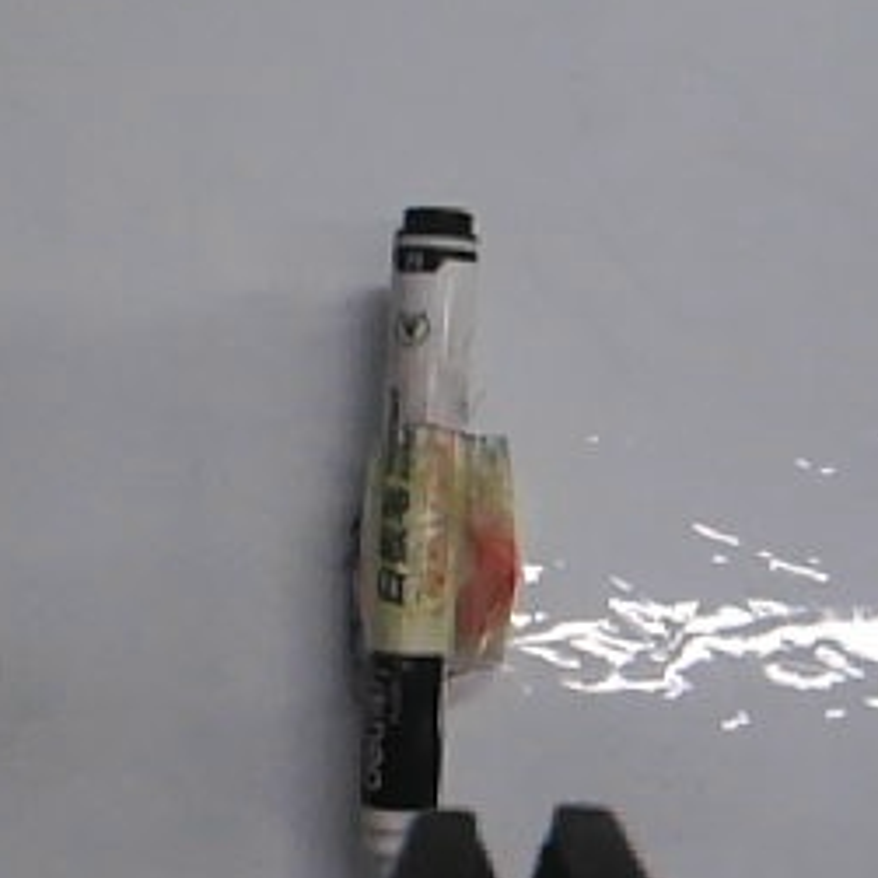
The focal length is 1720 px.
Find the distance between the marker at pixel (x=411, y=547) and the camera. (in inches)
about 11.8in
Along its longest axis, how long is the marker at pixel (x=411, y=547)? (in inches)
about 4.4in
How broad is the marker at pixel (x=411, y=547)? (in inches)
about 0.6in
